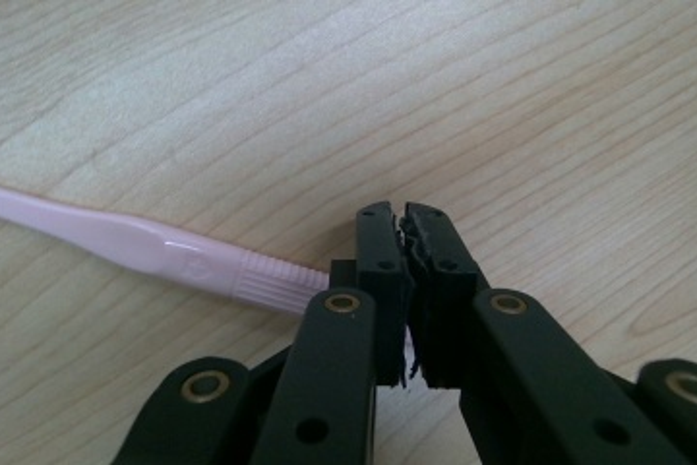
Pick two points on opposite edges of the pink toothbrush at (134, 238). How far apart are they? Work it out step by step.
Real span ≈ 1.2 cm
Edge pixels: (127, 266), (140, 219)
Span in pixels = √((140 - 127)² + (266 - 219)²) = 49 px
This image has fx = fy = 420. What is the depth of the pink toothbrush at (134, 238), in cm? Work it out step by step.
Distance from the camera = focal length · real span / span in pixels = 420 · 1.2 / 49 = 10.3 cm
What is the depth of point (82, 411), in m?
0.103
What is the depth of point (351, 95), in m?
0.108
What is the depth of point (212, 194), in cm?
10.4
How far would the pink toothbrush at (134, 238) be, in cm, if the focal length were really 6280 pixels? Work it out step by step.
Distance from the camera = focal length · real span / span in pixels = 6280 · 1.2 / 49 = 153.8 cm
